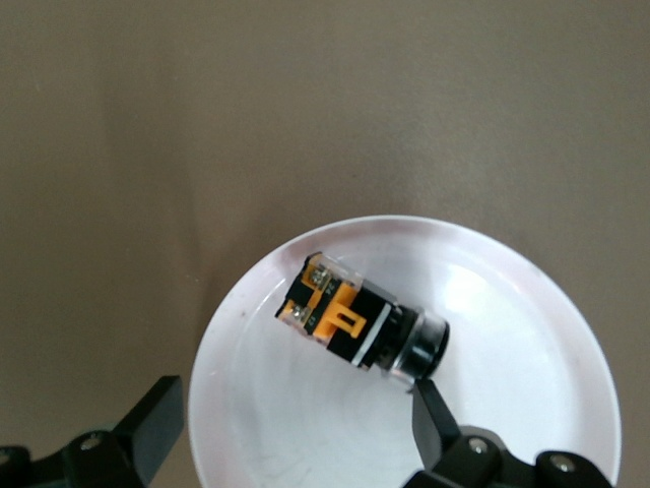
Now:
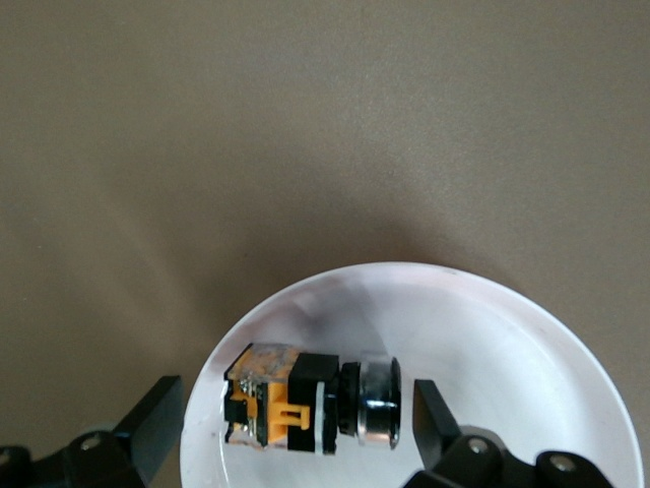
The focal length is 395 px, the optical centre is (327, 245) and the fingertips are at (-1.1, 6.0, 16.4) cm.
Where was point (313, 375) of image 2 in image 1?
[382, 295]
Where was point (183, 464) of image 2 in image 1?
[210, 323]
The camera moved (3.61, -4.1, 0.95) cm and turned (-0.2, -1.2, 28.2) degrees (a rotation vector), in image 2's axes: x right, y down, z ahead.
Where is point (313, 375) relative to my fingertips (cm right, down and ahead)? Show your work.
Same point in image 1: (382, 295)
Lens distortion: small
Without the rotation = (382, 295) rotated by (0.2, 1.2, -28.2) degrees = (407, 260)
Parallax in y = 260 - 375 = -115 px
Pixels from centre = 260 - 245 = 15 px
Depth = (focal length * move down - pixels from centre * move ahead) / parallax = (395 * (-4.1) - 15 * 0.95) / (-115) = (-1619.5 - 14.25) / (-115) = -1633.75 / (-115) = 14.2 cm
Right of the camera = (x - centre x) * depth / focal length = (313 - 327) * 14.2 / 395 = -0.5 cm
Down from the camera = (y - centre y) * depth / focal length = (375 - 245) * 14.2 / 395 = 4.7 cm
From the fingertips = (right, down, depth) - fingertips = (-0.5, 4.7, 14.2) - (-1.1, 6.0, 16.4) = (0.6, -1.3, -2.2) cm
If I closed now, would that point be between the fingertips? maybe
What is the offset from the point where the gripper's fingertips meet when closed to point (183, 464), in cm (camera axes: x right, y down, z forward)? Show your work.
Same point in image 1: (210, 323)
Lens distortion: small
Without the rotation = (210, 323) rotated by (0.2, 1.2, -28.2) degrees = (269, 365)
Parallax in y = 365 - 464 = -99 px
Pixels from centre = 365 - 245 = 120 px
Depth = (focal length * move down - pixels from centre * move ahead) / parallax = (395 * (-4.1) - 120 * 0.95) / (-99) = (-1619.5 - 114) / (-99) = -1733.5 / (-99) = 17.5 cm
Right of the camera: about -6.5 cm
Down from the camera: about 9.8 cm
From the fingertips = (right, down, depth) - fingertips = (-6.5, 9.8, 17.5) - (-1.1, 6.0, 16.4) = (-5.4, 3.8, 1.1) cm
If I closed now, would that point be between the fingertips? no
